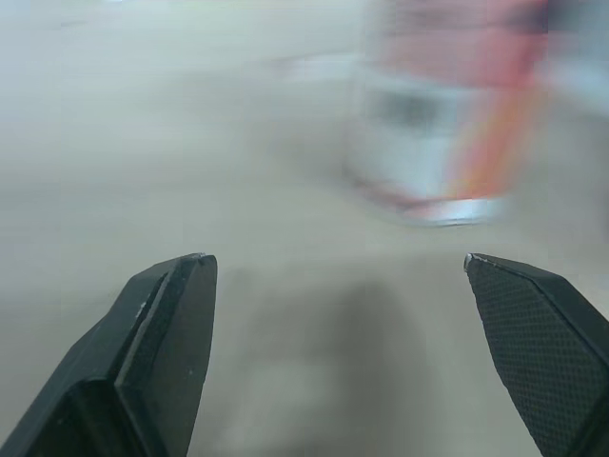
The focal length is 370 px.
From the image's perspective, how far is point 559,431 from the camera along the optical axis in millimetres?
66

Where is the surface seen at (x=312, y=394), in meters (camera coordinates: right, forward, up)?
(0.002, 0.091, -0.040)

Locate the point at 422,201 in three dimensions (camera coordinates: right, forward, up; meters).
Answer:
(0.045, 0.142, 0.011)

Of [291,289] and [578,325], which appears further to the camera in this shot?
[291,289]

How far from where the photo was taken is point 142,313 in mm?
65

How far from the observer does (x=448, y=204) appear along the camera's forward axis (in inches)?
5.53

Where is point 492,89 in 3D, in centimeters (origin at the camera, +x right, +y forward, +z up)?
(5.8, 11.4, 4.3)

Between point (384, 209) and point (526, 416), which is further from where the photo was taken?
point (384, 209)

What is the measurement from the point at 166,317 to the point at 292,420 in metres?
0.040

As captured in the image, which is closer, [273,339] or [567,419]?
[567,419]

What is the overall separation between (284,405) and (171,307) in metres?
0.038

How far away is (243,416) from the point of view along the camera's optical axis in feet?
0.275

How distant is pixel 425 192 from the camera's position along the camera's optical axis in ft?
0.462

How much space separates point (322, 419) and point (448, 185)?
93mm

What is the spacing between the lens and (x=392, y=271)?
0.121 m

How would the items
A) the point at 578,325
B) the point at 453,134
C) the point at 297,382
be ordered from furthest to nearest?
the point at 453,134 > the point at 297,382 > the point at 578,325

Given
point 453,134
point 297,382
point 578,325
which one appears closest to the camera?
point 578,325

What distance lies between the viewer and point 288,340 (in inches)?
3.99

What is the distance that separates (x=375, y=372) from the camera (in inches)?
3.76

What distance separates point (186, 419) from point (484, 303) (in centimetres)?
7.2

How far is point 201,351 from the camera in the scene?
81 millimetres

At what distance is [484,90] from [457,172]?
0.029m

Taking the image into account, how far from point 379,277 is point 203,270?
5.8 centimetres
